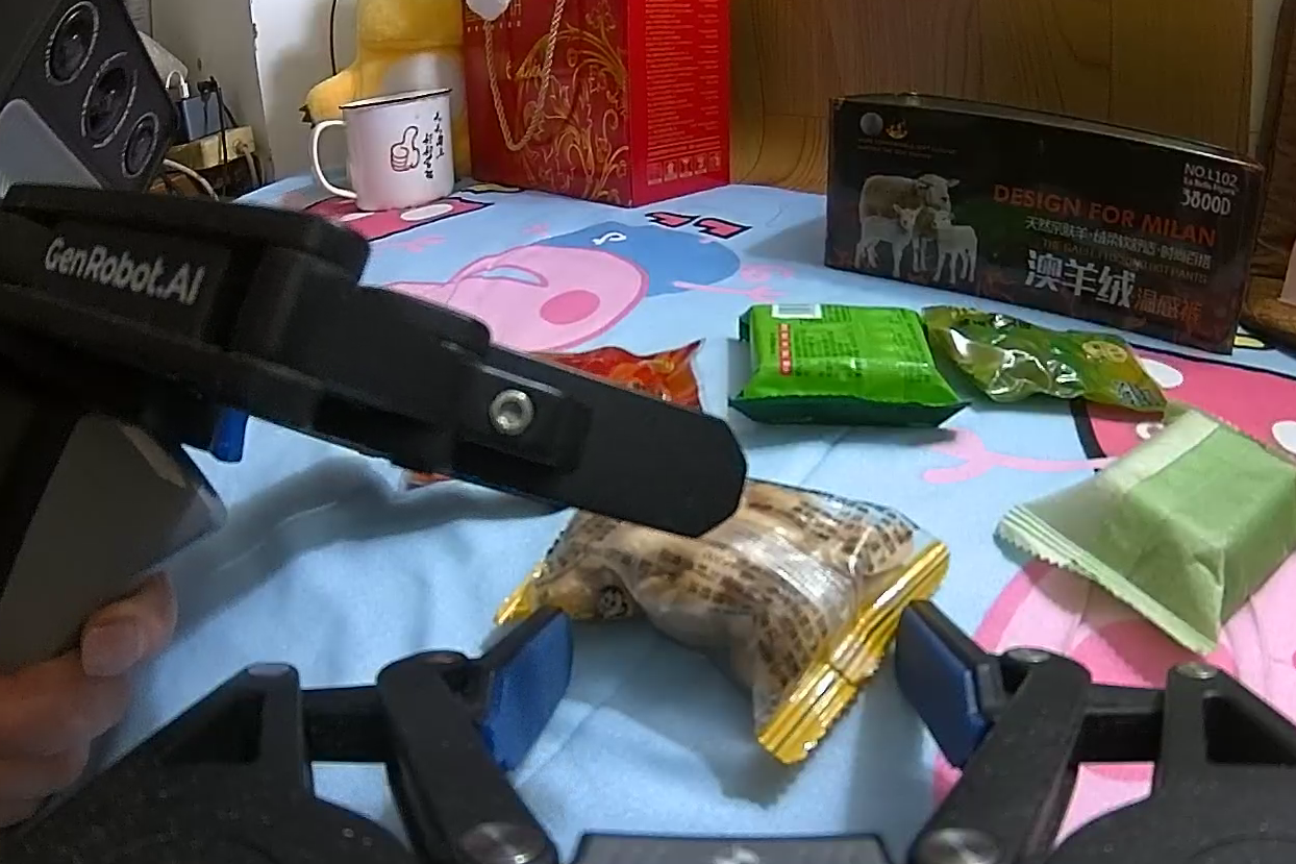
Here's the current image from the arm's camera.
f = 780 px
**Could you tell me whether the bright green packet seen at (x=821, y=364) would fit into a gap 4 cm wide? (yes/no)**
no

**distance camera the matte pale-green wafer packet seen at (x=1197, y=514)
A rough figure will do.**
around 16 cm

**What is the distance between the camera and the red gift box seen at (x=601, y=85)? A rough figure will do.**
around 46 cm

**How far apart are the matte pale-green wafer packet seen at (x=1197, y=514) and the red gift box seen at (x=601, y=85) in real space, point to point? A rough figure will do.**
around 44 cm

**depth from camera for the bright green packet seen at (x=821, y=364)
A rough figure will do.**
around 23 cm

